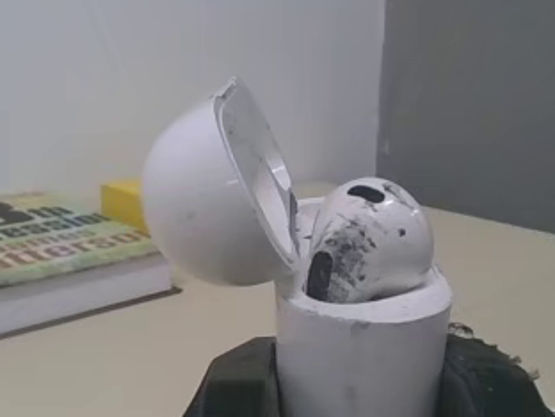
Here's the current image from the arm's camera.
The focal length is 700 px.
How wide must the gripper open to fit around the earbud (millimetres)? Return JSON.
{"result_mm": 13}
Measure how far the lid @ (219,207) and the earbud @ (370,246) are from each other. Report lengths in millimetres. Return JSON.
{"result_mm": 17}
